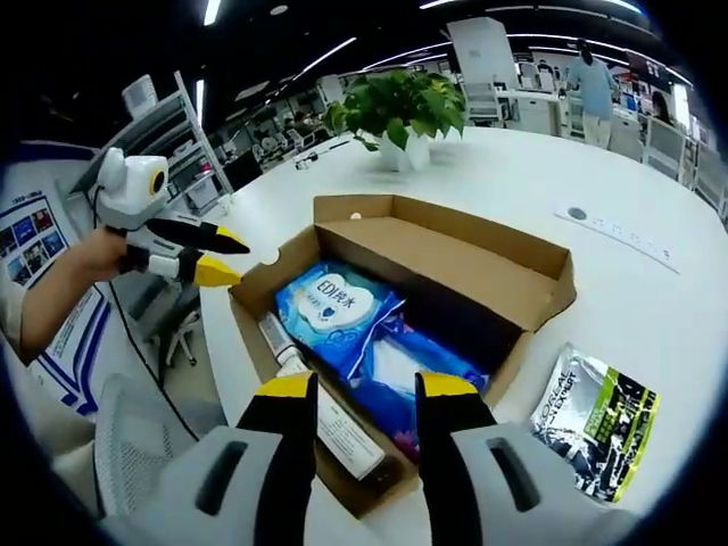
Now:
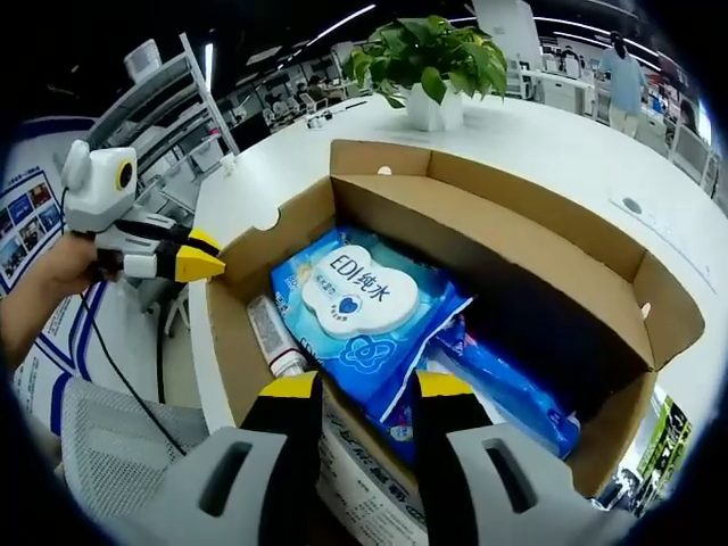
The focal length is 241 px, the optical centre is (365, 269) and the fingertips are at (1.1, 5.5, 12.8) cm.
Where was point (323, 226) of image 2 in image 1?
[311, 260]
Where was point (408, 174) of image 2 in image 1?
[375, 216]
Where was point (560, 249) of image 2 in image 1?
[486, 263]
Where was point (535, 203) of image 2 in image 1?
[472, 230]
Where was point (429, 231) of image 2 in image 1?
[381, 261]
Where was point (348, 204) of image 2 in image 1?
[329, 244]
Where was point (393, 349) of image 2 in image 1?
[357, 336]
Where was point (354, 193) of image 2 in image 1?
[332, 237]
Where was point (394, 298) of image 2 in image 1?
[358, 305]
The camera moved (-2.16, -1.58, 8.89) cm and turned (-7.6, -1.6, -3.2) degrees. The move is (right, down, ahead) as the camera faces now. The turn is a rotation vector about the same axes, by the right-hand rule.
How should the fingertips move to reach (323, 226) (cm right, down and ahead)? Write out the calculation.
Match in image 1: (311, 260)
Lens distortion: small
Without the rotation = (311, 260) rotated by (7.6, 1.6, 3.2) degrees = (319, 225)
Shift in x = 319 − 323 = -4 px, too small to triangulate
Depth by eye ≈ 24.7 cm
Right of the camera = (x − centre x) × depth ÷ focal length = (323 − 365) × 24.7 ÷ 241 = -4.3 cm
Down from the camera = (y − centre y) × depth ÷ focal length = (226 − 269) × 24.7 ÷ 241 = -4.4 cm
Offset = (right, down, depth) − fingertips = (-4.3, -4.4, 24.7) − (1.1, 5.5, 12.8) = (-5.4, -9.9, 11.9) cm
Would closing now pinch that exact spot? no
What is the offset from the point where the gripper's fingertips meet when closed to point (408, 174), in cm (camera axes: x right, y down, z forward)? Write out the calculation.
Match in image 1: (375, 216)
Lens distortion: too large to triangulate
Depth by eye ≈ 28.7 cm
Right of the camera ≈ 5.6 cm
Down from the camera ≈ -12.1 cm
Offset = (right, down, depth) − fingertips = (5.6, -12.1, 28.7) − (1.1, 5.5, 12.8) = (4.5, -17.6, 15.9) cm
Would closing now pinch that exact spot? no
